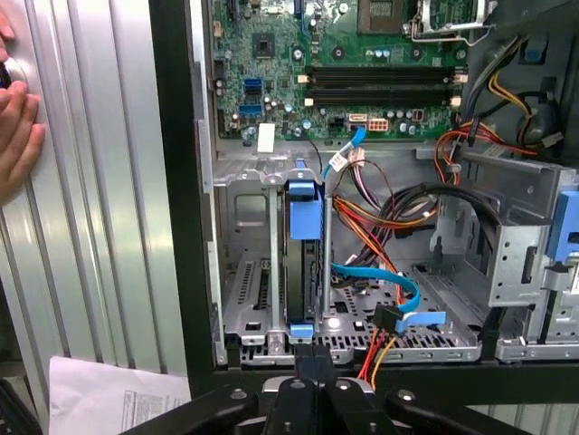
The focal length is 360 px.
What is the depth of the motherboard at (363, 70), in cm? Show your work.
Physical size: about 23.9 cm
Edges: (213, 70), (465, 70)
Size in the image = 465 - 213 = 252 px
Depth = focal length * physical size / size in the image = 360 * 23.9 / 252 = 34.1 cm
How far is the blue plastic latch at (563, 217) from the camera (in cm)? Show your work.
Physical size: about 4.6 cm
Edges: (563, 192), (563, 261)
Size in the image = 261 - 192 = 69 px
Depth = focal length * physical size / size in the image = 360 * 4.6 / 69 = 24.0 cm
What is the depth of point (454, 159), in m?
0.357
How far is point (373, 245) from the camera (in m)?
0.335
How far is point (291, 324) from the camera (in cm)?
26.4
